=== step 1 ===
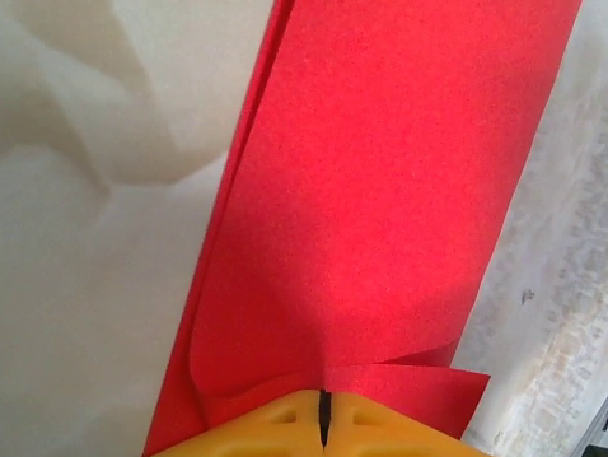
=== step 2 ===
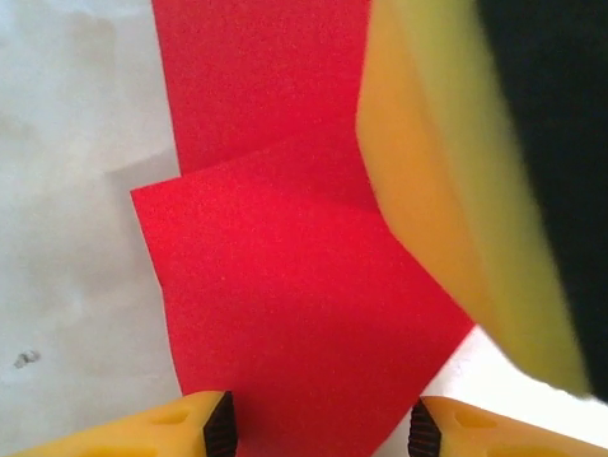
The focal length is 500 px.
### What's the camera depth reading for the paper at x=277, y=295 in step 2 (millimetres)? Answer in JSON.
{"answer_mm": 107}

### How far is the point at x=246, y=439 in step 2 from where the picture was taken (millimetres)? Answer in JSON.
{"answer_mm": 108}

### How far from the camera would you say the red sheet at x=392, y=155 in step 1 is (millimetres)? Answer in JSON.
{"answer_mm": 91}

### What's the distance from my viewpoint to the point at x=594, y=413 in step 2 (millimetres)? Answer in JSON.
{"answer_mm": 113}

